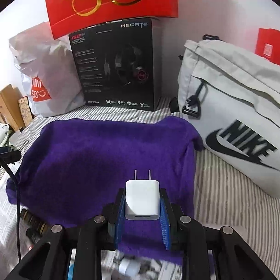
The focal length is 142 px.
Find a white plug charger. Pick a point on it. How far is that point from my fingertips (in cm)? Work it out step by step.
Where the fingertips would meet: pixel (144, 195), depth ≈ 12.9 cm
White plug charger: pixel (142, 199), depth ≈ 10.2 cm
Ahead = object depth − fingertip depth = 10.2 − 12.9 = -2.7 cm
Right of the fingertips ≈ -0.1 cm
Down from the fingertips ≈ -0.4 cm
Distance = √(ahead² + right² + down²) = √((-2.7)² + (-0.1)² + (-0.4)²) = 2.7 cm
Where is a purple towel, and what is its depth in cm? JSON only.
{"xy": [105, 160], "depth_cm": 25.1}
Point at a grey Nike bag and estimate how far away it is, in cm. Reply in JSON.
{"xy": [249, 128], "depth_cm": 16.2}
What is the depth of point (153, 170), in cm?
23.1
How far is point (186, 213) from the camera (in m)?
0.16
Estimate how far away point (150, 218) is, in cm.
10.3
